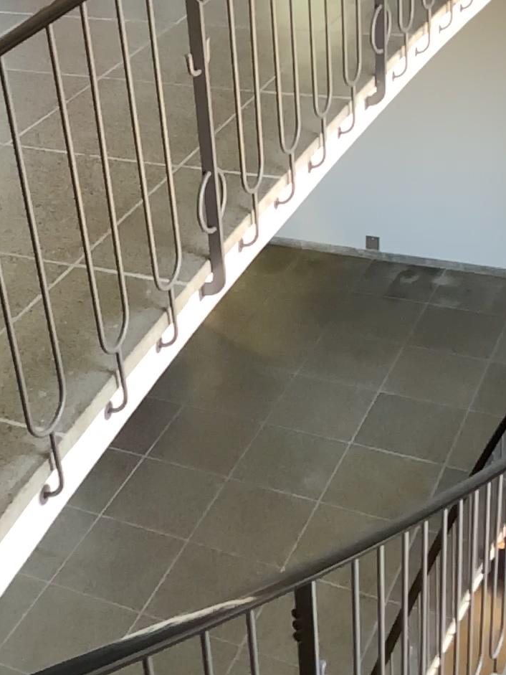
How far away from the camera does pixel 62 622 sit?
2.66 meters

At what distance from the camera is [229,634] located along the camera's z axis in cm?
207

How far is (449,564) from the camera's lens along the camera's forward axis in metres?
3.34

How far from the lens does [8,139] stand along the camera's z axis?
221 cm

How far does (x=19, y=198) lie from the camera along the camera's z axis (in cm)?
216

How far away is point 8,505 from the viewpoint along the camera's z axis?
2.41 metres

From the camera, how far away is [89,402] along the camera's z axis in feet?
8.77
